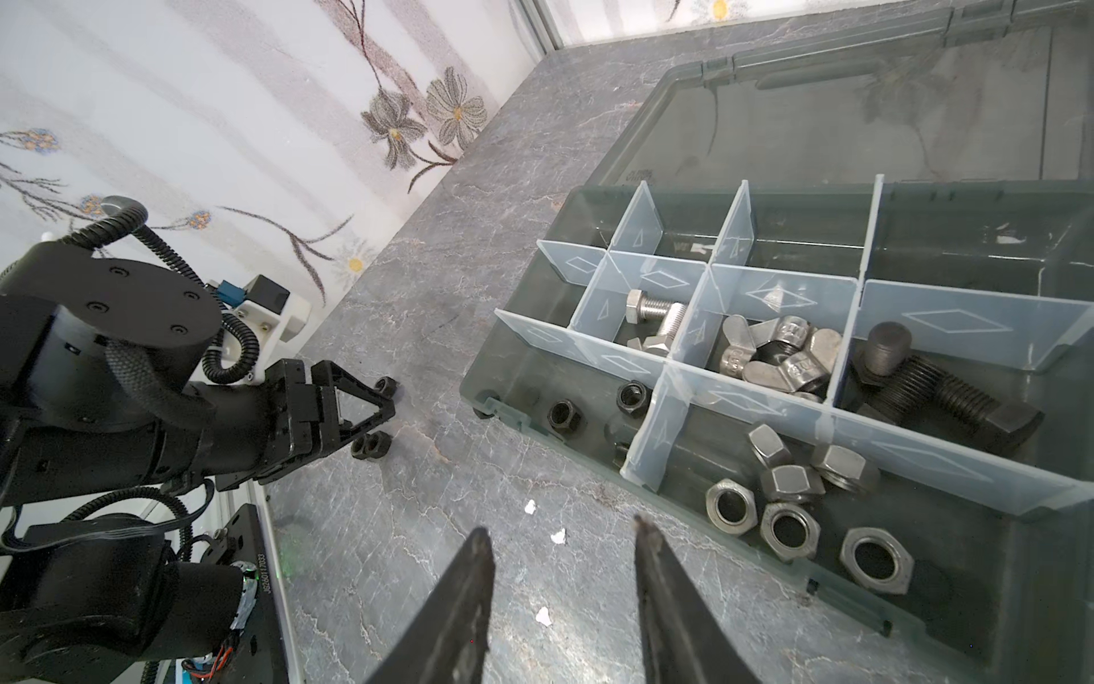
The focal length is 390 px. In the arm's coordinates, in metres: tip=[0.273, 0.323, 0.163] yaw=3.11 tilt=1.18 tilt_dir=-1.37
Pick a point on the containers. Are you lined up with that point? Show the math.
Containers: pixel (668, 437)
Spot straight below the gripper: (699, 596)
Error right in the picture: about 0.004 m
Error up in the picture: about 0.072 m
Picture right, in the arm's axes = (cos(yaw), sin(yaw)) = (cos(3.11), sin(3.11)) = (-1.000, 0.032)
Picture up, in the arm's axes = (-sin(yaw), cos(yaw)) = (-0.032, -1.000)
Move = error right * picture right + error up * picture up = 0.004 * (-1.000, 0.032) + 0.072 * (-0.032, -1.000) = (-0.006, -0.072) m
Goal = tip + move = (0.273, 0.323) + (-0.006, -0.072) = (0.267, 0.251) m
Distance to move = sqrt((-0.006)^2 + (-0.072)^2) = 0.072 m
Lined up (within 0.02 m)? 0.072 >= 0.02, so no
